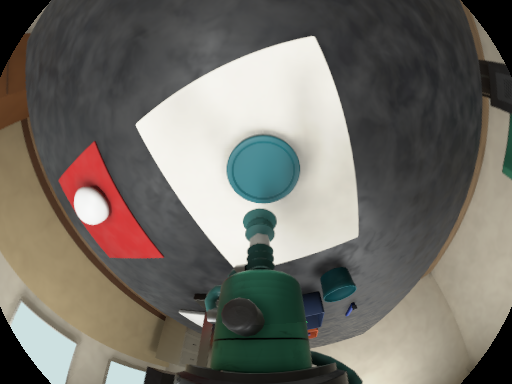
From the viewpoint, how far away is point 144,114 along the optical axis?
14.0 cm

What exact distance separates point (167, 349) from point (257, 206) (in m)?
3.59

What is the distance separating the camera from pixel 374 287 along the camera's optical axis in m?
0.33

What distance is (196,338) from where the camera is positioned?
228.8 centimetres

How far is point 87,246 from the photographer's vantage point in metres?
1.55

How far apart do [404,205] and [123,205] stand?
43.2 centimetres

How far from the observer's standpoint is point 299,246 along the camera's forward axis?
0.22 meters

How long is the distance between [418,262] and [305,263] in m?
0.41

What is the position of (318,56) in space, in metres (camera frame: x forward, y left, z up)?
(0.108, -0.055, 0.120)

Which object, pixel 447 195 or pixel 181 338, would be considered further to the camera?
pixel 181 338

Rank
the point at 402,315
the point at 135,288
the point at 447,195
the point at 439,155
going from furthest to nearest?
the point at 402,315
the point at 135,288
the point at 447,195
the point at 439,155

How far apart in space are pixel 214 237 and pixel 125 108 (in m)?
0.20

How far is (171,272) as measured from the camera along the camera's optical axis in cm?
28.0

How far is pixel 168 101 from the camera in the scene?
13.0 cm

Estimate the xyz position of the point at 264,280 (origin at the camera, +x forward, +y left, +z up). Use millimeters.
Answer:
(61, -3, -35)

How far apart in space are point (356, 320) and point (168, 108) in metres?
0.95

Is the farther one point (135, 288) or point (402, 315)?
point (402, 315)

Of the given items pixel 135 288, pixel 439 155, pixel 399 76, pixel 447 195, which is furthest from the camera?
pixel 135 288

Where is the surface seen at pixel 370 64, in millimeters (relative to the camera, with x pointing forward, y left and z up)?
(109, -117, 131)

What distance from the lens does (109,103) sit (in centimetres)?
12.8

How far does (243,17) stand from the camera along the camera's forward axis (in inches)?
3.73

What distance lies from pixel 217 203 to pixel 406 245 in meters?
0.39

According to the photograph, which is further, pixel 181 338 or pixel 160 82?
pixel 181 338
